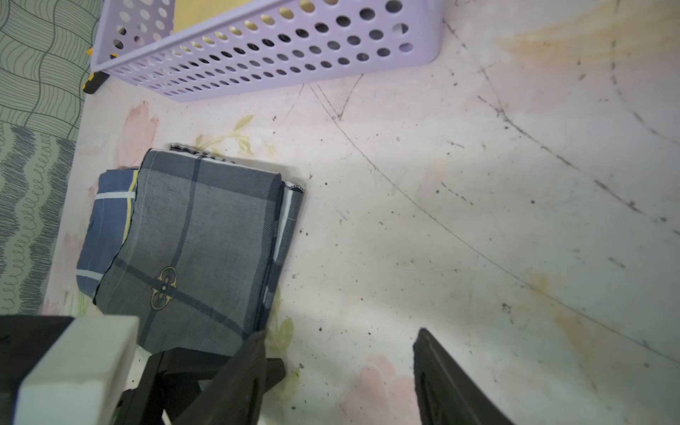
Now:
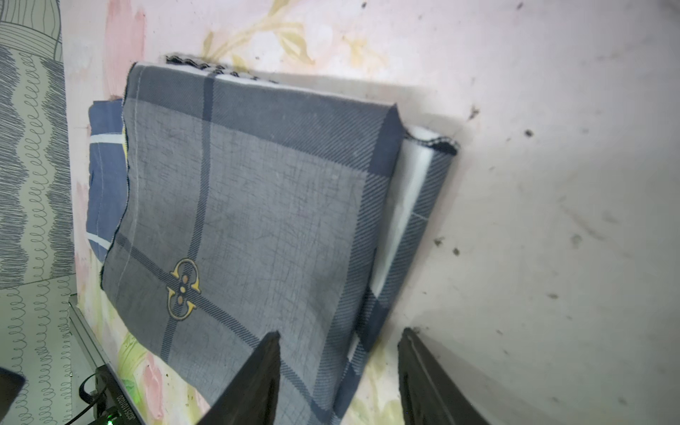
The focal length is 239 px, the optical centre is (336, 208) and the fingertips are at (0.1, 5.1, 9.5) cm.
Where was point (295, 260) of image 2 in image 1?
[238, 252]
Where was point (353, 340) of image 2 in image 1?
[264, 290]
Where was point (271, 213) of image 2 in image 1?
[227, 228]
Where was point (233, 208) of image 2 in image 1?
[205, 230]
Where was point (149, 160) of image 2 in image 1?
[152, 205]
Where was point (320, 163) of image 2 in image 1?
[249, 198]
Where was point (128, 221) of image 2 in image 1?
[126, 248]
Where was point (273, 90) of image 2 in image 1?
[231, 166]
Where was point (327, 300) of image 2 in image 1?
[252, 269]
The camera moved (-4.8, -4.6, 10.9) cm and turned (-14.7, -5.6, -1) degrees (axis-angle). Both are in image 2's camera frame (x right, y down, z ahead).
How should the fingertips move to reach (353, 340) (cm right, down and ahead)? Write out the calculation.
In image 1: (264, 290)
Lens distortion: small
Without the rotation = (264, 290) rotated by (14.7, 5.6, 1) degrees = (291, 224)
Disparity in y = 224 − 340 = -116 px
Pixels from centre = 224 − 208 = 16 px
Depth = (focal length × move down − pixels from centre × move ahead) ÷ disparity = (239 × (-4.6) − 16 × 10.9) ÷ (-116) = (-1099.4 − 174.4) ÷ (-116) = -1273.8 ÷ (-116) = 11.0 cm
Right of the camera ≈ 0.8 cm
Down from the camera ≈ 5.7 cm
From the fingertips = (right, down, depth) − fingertips = (0.8, 5.7, 11.0) − (0.1, 5.1, 9.5) = (0.7, 0.6, 1.5) cm
Between the fingers? maybe
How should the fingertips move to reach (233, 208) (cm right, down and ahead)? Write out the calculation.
In image 1: (205, 230)
Lens distortion: small, but non-square pixels can throw off triangulation
Estimated depth ≈ 13.3 cm
Right of the camera = (x − centre x) × depth ÷ focal length = (233 − 336) × 13.3 ÷ 239 = -5.7 cm
Down from the camera = (y − centre y) × depth ÷ focal length = (208 − 208) × 13.3 ÷ 239 = 0.0 cm
From the fingertips = (right, down, depth) − fingertips = (-5.7, 0.0, 13.3) − (0.1, 5.1, 9.5) = (-5.8, -5.1, 3.8) cm
Between the fingers? no
